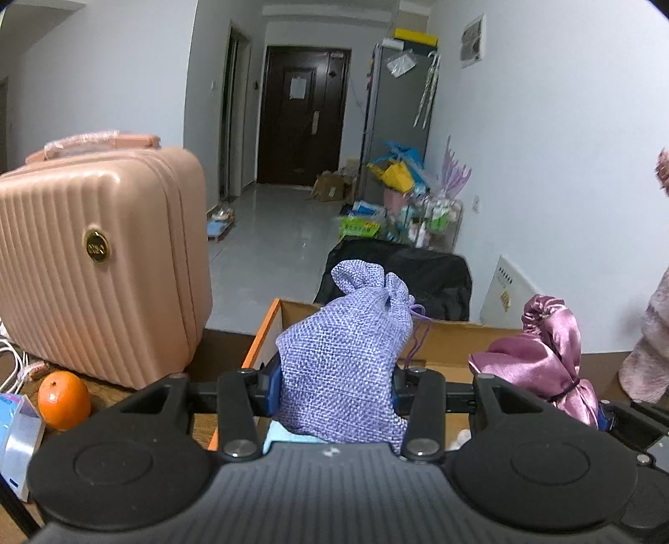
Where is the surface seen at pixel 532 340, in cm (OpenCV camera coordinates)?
(11.7, 3.5, 15.4)

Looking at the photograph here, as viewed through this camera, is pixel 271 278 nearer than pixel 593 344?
No

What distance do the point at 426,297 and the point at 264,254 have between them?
163.0 centimetres

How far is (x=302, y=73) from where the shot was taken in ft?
11.96

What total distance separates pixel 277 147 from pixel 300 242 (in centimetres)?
223.2

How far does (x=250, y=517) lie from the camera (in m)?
0.04

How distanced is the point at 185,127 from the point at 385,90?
167.3 centimetres

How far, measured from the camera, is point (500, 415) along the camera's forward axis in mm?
69

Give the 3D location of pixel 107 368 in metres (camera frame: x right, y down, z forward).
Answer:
(-0.231, 0.091, 0.251)

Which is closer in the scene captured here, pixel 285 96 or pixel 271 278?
pixel 271 278

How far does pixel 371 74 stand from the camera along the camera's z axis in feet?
7.56

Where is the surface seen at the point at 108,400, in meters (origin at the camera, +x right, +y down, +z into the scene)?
(-0.244, 0.131, 0.258)

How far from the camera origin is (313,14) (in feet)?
9.78

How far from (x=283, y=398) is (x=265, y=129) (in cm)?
458.4

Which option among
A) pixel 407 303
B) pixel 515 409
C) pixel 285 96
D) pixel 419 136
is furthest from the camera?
pixel 285 96

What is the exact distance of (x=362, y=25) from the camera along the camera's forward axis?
127.29 inches

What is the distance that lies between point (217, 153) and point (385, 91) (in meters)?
1.76

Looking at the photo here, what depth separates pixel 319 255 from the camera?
2495mm

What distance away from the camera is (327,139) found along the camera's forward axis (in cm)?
412.0

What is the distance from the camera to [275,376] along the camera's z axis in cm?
11.4

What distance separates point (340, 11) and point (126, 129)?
3.05m

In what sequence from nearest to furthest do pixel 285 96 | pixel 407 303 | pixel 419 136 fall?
pixel 407 303, pixel 419 136, pixel 285 96
